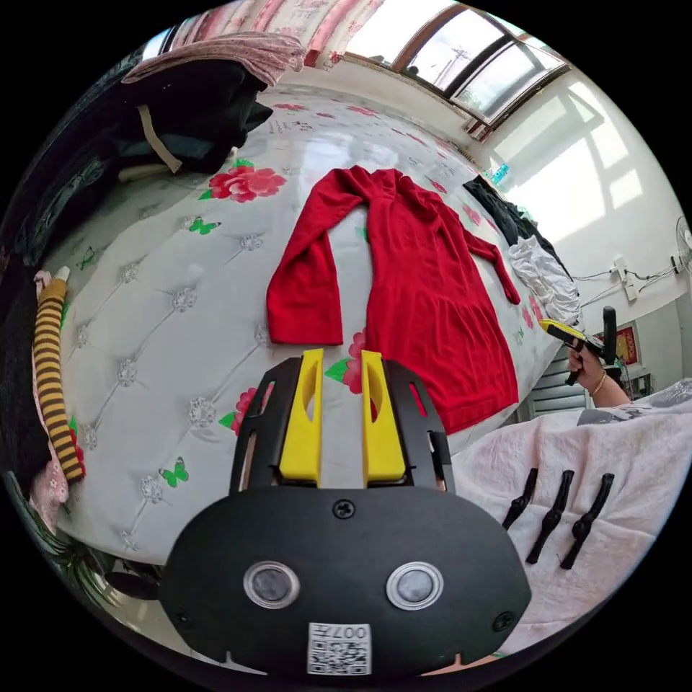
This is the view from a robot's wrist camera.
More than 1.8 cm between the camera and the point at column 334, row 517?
yes
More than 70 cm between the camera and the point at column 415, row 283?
no
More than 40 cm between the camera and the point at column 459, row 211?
yes
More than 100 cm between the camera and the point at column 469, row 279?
no
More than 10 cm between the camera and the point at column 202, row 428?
yes
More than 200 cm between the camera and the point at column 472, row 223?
no
